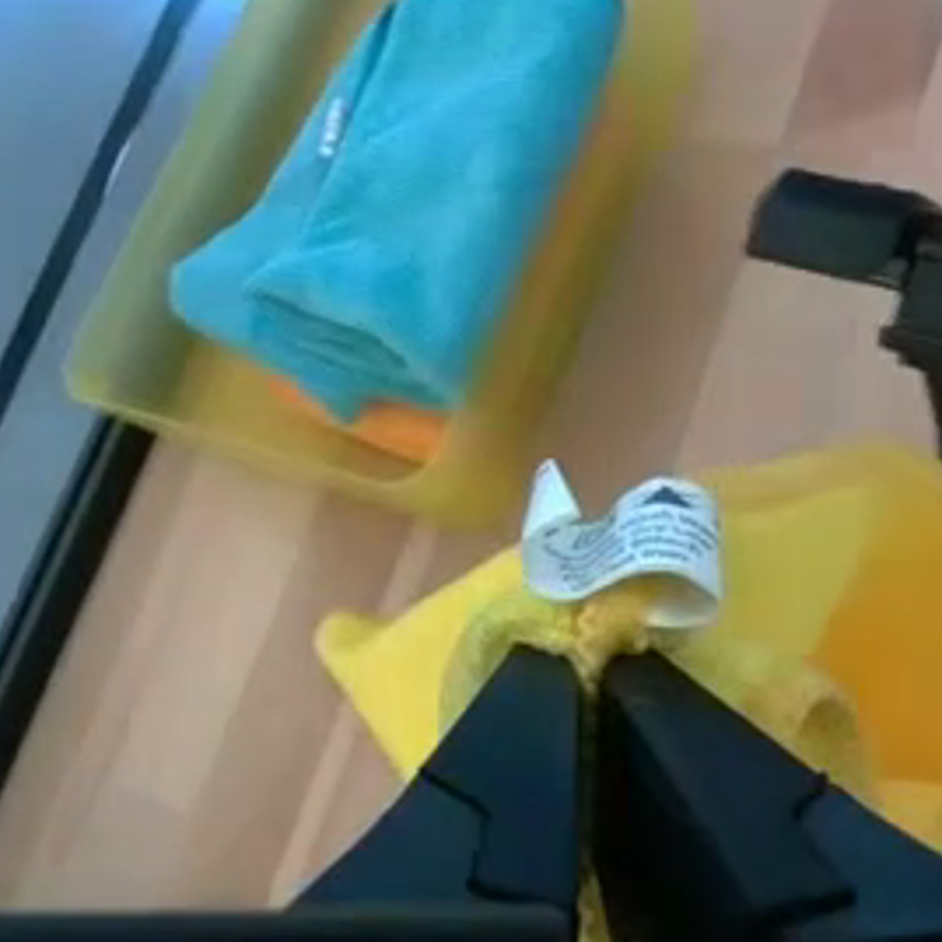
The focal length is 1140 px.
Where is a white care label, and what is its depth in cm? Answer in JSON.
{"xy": [656, 537], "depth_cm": 10.2}
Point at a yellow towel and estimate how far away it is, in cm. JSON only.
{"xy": [859, 523], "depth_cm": 13.1}
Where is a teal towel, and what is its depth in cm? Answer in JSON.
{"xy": [351, 278], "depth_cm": 38.1}
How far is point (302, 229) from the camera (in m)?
0.407
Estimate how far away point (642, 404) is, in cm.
41.6
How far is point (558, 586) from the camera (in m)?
0.104
